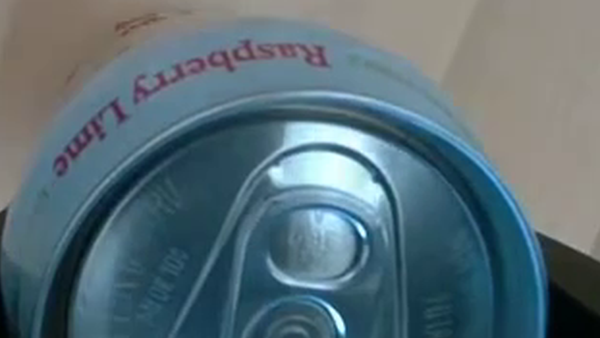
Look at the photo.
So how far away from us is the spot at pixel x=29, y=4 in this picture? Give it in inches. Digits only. 6.5
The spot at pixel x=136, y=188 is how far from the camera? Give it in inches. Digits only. 2.7
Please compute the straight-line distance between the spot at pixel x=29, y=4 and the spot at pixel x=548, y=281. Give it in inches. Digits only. 5.7
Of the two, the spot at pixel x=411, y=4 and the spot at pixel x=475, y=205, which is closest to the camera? spot at pixel x=475, y=205
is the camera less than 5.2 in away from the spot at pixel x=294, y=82 Yes
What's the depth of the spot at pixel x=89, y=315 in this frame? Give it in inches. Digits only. 2.8
